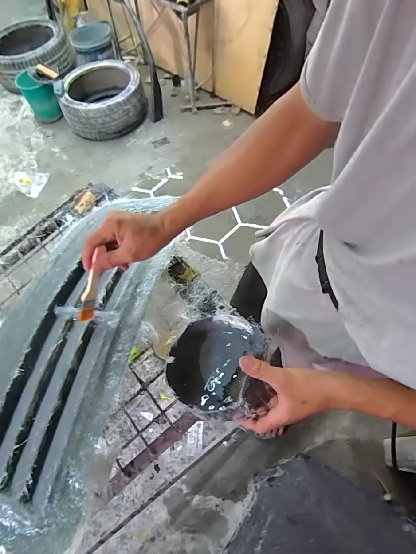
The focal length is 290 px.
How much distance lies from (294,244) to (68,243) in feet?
1.569

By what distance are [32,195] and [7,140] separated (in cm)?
62.4

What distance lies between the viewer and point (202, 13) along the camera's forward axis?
6.287 feet

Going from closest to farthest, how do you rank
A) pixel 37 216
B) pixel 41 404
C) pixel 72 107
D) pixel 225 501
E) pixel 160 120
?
pixel 41 404, pixel 225 501, pixel 37 216, pixel 72 107, pixel 160 120

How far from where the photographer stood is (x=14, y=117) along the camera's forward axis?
7.340ft

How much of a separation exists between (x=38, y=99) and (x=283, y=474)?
2569 millimetres

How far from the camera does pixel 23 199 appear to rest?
6.270ft

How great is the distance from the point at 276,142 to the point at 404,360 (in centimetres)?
29.8

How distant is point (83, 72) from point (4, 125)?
2.320 feet

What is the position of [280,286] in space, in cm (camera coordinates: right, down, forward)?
(12.3, 2.1, 52.6)

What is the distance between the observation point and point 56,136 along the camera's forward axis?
2.130 m

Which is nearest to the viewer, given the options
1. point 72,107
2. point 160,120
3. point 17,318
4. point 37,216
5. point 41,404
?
point 41,404

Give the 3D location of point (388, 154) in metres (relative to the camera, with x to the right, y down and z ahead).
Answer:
(0.137, -0.091, 0.254)

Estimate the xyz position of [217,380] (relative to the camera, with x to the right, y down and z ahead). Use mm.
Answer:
(14, 172, 465)

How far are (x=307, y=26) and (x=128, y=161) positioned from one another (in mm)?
1258

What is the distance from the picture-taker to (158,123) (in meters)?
2.182

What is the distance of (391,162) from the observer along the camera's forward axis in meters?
0.256

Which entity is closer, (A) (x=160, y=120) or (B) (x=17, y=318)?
(B) (x=17, y=318)

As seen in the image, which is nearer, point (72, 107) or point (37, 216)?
point (37, 216)

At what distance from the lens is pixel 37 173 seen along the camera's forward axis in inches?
78.14

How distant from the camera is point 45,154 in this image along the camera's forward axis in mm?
2071

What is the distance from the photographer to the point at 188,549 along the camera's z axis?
936 mm

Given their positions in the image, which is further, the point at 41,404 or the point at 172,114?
the point at 172,114
